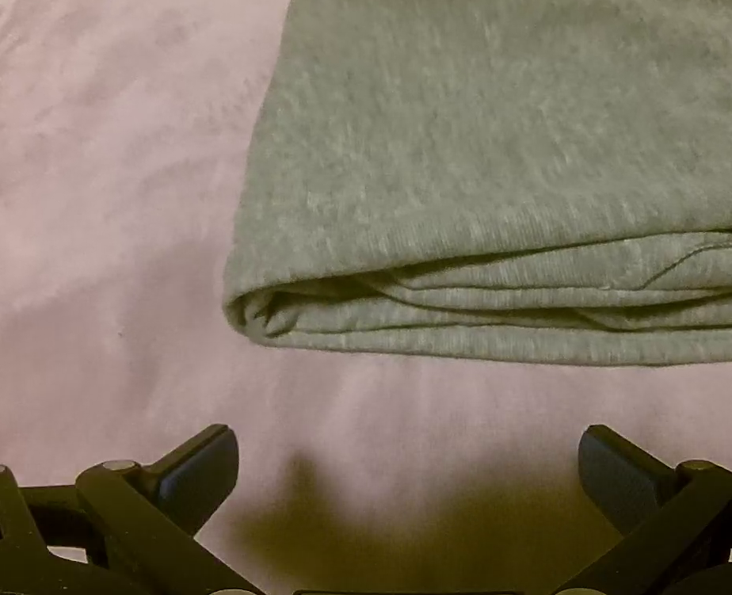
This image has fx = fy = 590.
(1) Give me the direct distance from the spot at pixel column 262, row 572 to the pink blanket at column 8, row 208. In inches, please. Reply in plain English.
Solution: Best guess: 10.0 inches.
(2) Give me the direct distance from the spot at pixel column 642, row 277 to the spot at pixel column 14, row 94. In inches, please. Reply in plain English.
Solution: Best guess: 16.6 inches.
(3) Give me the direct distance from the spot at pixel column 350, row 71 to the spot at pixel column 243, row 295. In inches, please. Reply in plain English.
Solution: Best guess: 4.4 inches.
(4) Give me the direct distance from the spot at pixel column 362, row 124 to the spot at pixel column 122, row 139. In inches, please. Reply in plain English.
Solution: Best guess: 6.2 inches.
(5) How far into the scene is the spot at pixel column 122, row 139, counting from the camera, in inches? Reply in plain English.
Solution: 12.0 inches from the camera.
